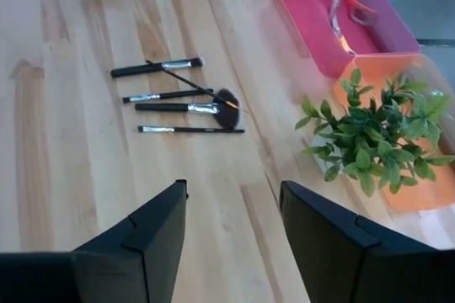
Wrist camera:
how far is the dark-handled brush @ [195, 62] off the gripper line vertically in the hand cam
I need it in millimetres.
up: 33
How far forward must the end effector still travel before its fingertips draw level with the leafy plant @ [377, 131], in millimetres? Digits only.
192
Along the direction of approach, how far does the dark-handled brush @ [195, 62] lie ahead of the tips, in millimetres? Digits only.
355
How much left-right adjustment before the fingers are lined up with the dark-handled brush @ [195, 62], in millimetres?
left: 40
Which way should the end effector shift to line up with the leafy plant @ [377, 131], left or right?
right
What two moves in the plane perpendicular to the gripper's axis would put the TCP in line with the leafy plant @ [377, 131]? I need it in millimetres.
right: 168 and down: 31
